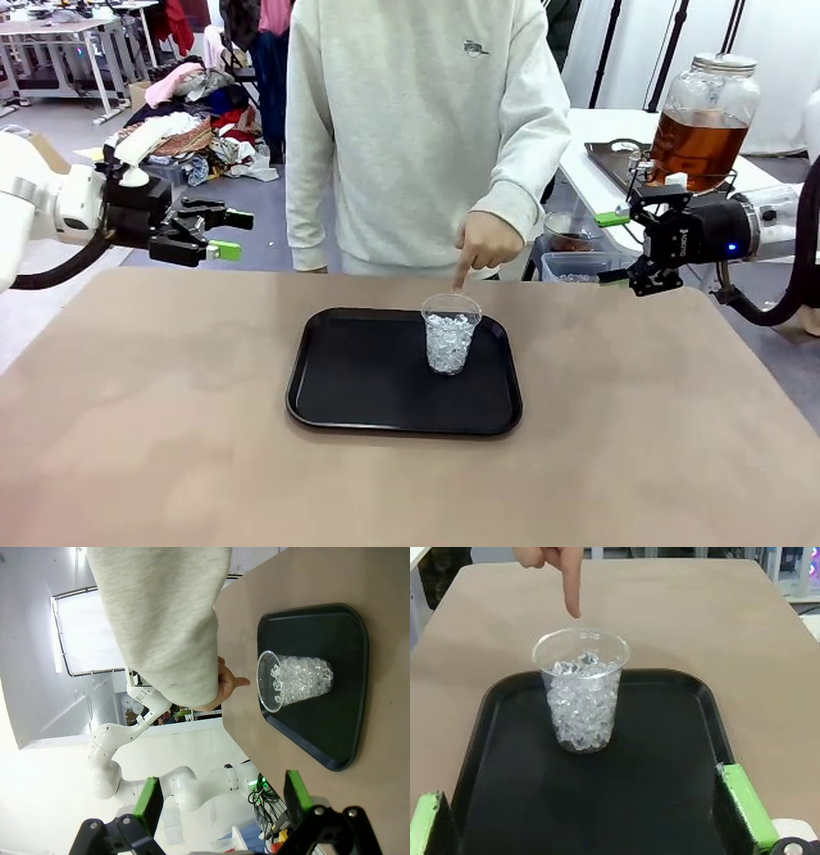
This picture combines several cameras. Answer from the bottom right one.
**Question:** How wide does the hand have to open to take the cup at (579, 692) (m)? Roughly is fine.
**Answer:** About 0.07 metres.

**Question:** Could you tell me how long the cup at (579, 692) is in the real world (m)? Roughly is fine.
**Answer:** Approximately 0.12 metres.

**Question:** If I'm looking through this camera, how far away is the cup at (579, 692) (m)? Roughly is fine.
**Answer:** It's 0.43 metres away.

